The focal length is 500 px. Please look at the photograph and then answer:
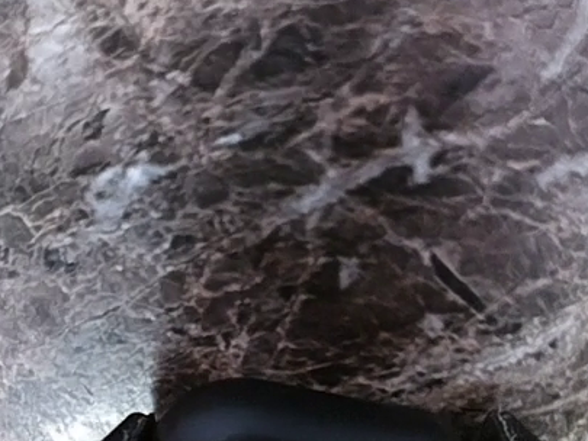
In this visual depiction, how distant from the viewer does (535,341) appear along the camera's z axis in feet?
0.310

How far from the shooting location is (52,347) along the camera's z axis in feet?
0.330

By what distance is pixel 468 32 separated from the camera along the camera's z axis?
83mm

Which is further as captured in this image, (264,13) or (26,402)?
(26,402)

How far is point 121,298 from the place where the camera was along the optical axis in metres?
0.097

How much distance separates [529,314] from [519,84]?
4.6cm

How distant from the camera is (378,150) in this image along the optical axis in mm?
88

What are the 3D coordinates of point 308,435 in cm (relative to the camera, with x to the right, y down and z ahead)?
(0.2, 3.9, 8.5)

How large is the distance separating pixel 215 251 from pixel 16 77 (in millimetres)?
55

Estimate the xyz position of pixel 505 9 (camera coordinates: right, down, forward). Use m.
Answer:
(0.039, -0.039, 0.081)

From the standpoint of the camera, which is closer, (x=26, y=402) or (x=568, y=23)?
(x=568, y=23)

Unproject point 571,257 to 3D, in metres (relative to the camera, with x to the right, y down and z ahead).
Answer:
(0.056, 0.008, 0.090)

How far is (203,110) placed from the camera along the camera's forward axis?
0.088 m

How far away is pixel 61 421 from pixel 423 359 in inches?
3.34

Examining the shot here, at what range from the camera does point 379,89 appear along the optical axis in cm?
8.6

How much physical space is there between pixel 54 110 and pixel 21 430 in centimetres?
8.0

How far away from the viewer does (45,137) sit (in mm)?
91

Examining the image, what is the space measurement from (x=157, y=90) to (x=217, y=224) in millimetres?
27

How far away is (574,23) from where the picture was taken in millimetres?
81

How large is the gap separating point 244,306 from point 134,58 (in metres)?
0.052
